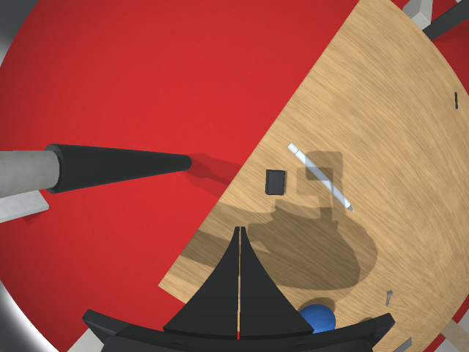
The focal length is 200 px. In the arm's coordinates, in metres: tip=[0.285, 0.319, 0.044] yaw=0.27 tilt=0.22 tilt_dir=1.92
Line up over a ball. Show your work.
Ball: pixel (319, 317)
Where the gripper would land: (242, 198)
Gap right in the image ~ 0.110 m
Gap up in the image ~ -0.163 m
Image right, in the arm's axes = (cos(yaw), sin(yaw)) = (cos(0.27), sin(0.27)) = (0.964, 0.267)
Image up, in the arm's axes = (-sin(yaw), cos(yaw)) = (-0.267, 0.964)
Move = gap right * image right + gap up * image up = 0.110 * (0.964, 0.267) + (-0.163) * (-0.267, 0.964) = (0.150, -0.128) m
Goal = tip + move = (0.285, 0.319) + (0.150, -0.128) = (0.435, 0.191) m
Length of the move = sqrt(0.150**2 + (-0.128)**2) = 0.197 m
Lined up before moving (within 0.02 m)? 0.197 >= 0.02, so no
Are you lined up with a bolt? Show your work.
Bolt: pixel (388, 294)
Where the gripper would land: (242, 198)
Gap right in the image ~ 0.278 m
Gap up in the image ~ -0.189 m
Image right, in the arm's axes = (cos(yaw), sin(yaw)) = (cos(0.27), sin(0.27)) = (0.964, 0.267)
Image up, in the arm's axes = (-sin(yaw), cos(yaw)) = (-0.267, 0.964)
Move = gap right * image right + gap up * image up = 0.278 * (0.964, 0.267) + (-0.189) * (-0.267, 0.964) = (0.318, -0.108) m
Goal = tip + move = (0.285, 0.319) + (0.318, -0.108) = (0.603, 0.211) m
Length of the move = sqrt(0.318**2 + (-0.108)**2) = 0.336 m
Lined up (within 0.02 m)? 0.336 >= 0.02, so no
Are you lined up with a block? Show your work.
Block: pixel (275, 182)
Where the gripper would land: (242, 198)
Gap right in the image ~ 0.039 m
Gap up in the image ~ 0.024 m
Image right, in the arm's axes = (cos(yaw), sin(yaw)) = (cos(0.27), sin(0.27)) = (0.964, 0.267)
Image up, in the arm's axes = (-sin(yaw), cos(yaw)) = (-0.267, 0.964)
Move = gap right * image right + gap up * image up = 0.039 * (0.964, 0.267) + 0.024 * (-0.267, 0.964) = (0.031, 0.034) m
Goal = tip + move = (0.285, 0.319) + (0.031, 0.034) = (0.316, 0.353) m
Length of the move = sqrt(0.031**2 + 0.034**2) = 0.046 m
Lined up (within 0.02 m)? 0.046 >= 0.02, so no
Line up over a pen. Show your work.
Pen: pixel (319, 175)
Where the gripper would land: (242, 198)
Gap right in the image ~ 0.098 m
Gap up in the image ~ 0.030 m
Image right, in the arm's axes = (cos(yaw), sin(yaw)) = (cos(0.27), sin(0.27)) = (0.964, 0.267)
Image up, in the arm's axes = (-sin(yaw), cos(yaw)) = (-0.267, 0.964)
Move = gap right * image right + gap up * image up = 0.098 * (0.964, 0.267) + 0.030 * (-0.267, 0.964) = (0.086, 0.055) m
Goal = tip + move = (0.285, 0.319) + (0.086, 0.055) = (0.371, 0.374) m
Length of the move = sqrt(0.086**2 + 0.055**2) = 0.102 m
Lined up before moving (within 0.02 m)? 0.102 >= 0.02, so no
